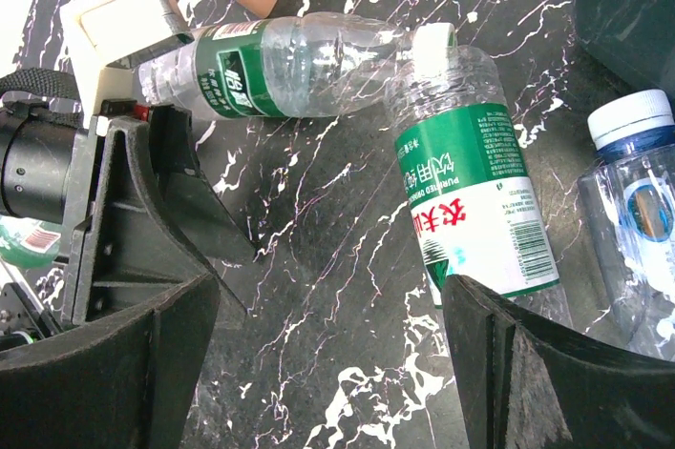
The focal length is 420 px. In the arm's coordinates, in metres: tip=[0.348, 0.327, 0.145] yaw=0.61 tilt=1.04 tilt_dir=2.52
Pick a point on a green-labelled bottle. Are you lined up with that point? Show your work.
Green-labelled bottle: pixel (477, 200)
Where the gripper would land, going straight down: (434, 271)
Gap right in the image ≈ 0.040 m
Gap up in the image ≈ 0.034 m
Image right, in the arm's axes = (cos(yaw), sin(yaw)) = (cos(0.61), sin(0.61)) = (0.820, 0.573)
Image up, in the arm's axes = (-sin(yaw), cos(yaw)) = (-0.573, 0.820)
Move = gap right * image right + gap up * image up = 0.040 * (0.820, 0.573) + 0.034 * (-0.573, 0.820) = (0.013, 0.051) m
Goal = tip + move = (0.348, 0.327) + (0.013, 0.051) = (0.361, 0.378) m
Length of the move = sqrt(0.013^2 + 0.051^2) = 0.053 m
Lined up (within 0.02 m)? 0.053 >= 0.02, so no
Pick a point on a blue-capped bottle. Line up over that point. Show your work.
Blue-capped bottle: pixel (672, 238)
Where the gripper would land, going straight down: (434, 271)
Gap right in the image ≈ 0.121 m
Gap up in the image ≈ 0.016 m
Image right, in the arm's axes = (cos(yaw), sin(yaw)) = (cos(0.61), sin(0.61)) = (0.820, 0.573)
Image up, in the arm's axes = (-sin(yaw), cos(yaw)) = (-0.573, 0.820)
Move = gap right * image right + gap up * image up = 0.121 * (0.820, 0.573) + 0.016 * (-0.573, 0.820) = (0.090, 0.082) m
Goal = tip + move = (0.348, 0.327) + (0.090, 0.082) = (0.438, 0.409) m
Length of the move = sqrt(0.090^2 + 0.082^2) = 0.122 m
Already lined up (within 0.02 m)? 0.122 >= 0.02, so no
